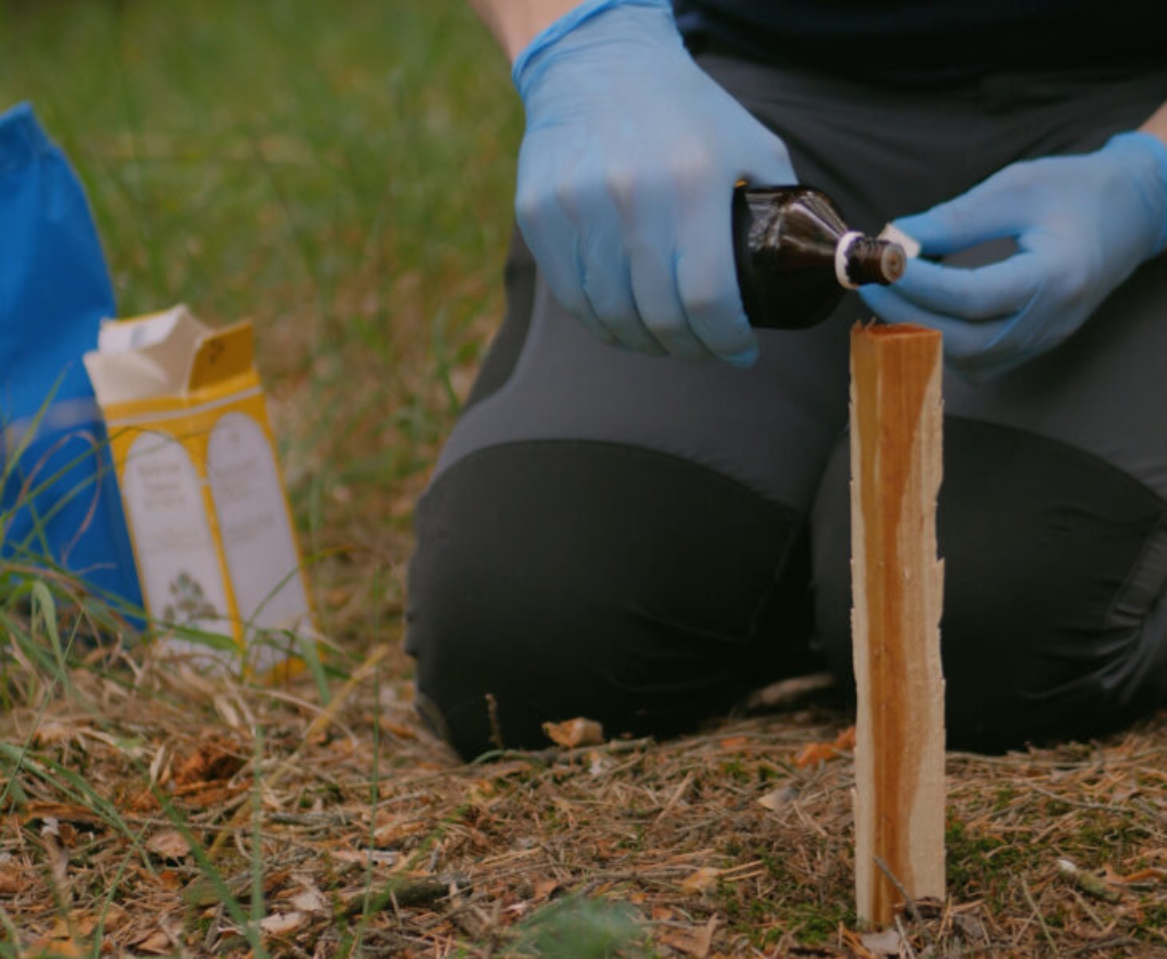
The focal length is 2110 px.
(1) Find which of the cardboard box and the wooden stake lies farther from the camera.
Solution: The cardboard box.
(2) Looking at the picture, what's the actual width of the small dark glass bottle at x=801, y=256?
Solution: 6.6 cm.
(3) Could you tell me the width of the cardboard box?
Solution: 9.8 cm.
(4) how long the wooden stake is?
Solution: 26.0 cm.
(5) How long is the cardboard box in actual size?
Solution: 23.4 cm.
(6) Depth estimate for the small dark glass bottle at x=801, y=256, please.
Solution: 97.9 cm.
